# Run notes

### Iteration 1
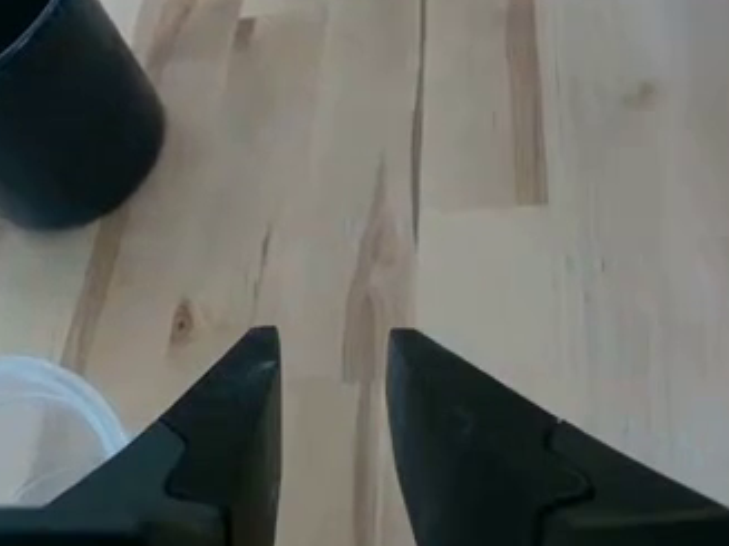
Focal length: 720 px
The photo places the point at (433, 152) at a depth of 272mm.

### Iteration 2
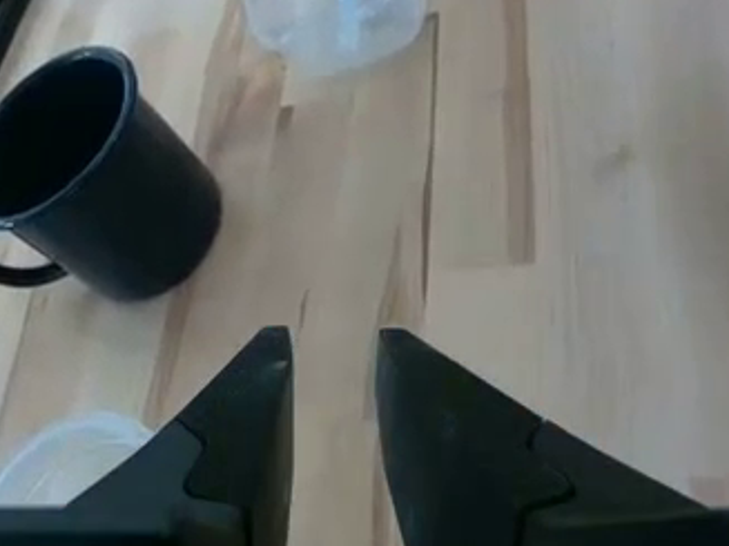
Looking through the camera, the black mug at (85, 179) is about 285mm away.
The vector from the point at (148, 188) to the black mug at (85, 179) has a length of 35mm.
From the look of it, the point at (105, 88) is 333mm from the camera.

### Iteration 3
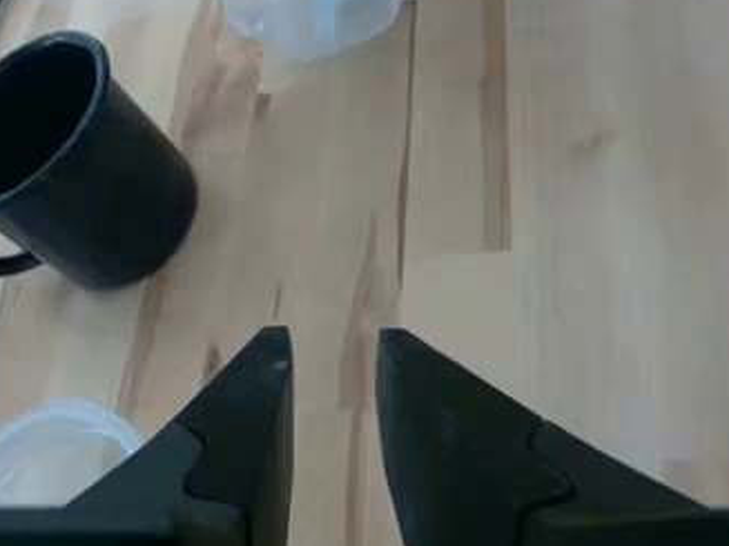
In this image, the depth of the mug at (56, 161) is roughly 277mm.
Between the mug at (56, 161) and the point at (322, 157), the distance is 125mm.
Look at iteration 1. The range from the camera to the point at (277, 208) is 274mm.
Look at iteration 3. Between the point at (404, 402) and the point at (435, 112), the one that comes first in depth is the point at (404, 402).
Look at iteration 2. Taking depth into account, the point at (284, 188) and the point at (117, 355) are 119mm apart.
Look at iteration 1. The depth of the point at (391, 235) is 259mm.
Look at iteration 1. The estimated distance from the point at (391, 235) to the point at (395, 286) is 20mm.
